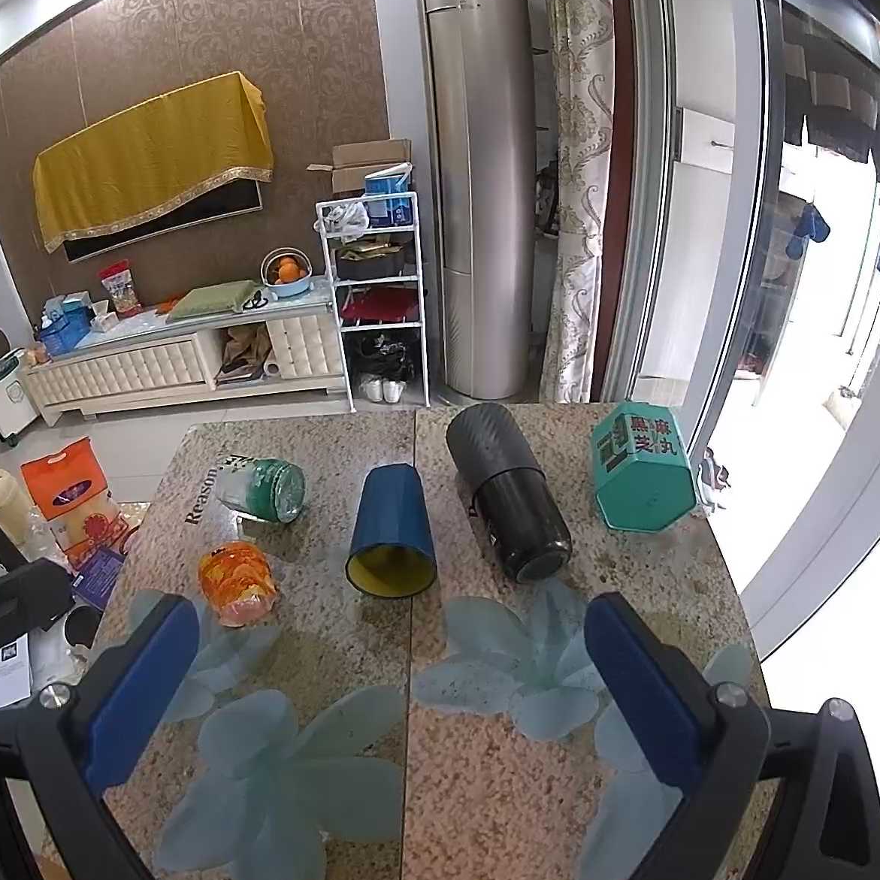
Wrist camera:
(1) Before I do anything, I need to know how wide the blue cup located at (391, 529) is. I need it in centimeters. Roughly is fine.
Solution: 7 centimeters
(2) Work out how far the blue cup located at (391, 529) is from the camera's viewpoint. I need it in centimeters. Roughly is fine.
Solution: 38 centimeters
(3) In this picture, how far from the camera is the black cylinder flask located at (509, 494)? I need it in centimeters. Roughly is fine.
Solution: 40 centimeters
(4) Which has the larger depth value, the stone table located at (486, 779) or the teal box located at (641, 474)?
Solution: the teal box
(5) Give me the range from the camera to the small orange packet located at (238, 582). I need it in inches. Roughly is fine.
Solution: 14 inches
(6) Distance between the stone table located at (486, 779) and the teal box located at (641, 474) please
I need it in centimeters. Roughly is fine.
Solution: 29 centimeters
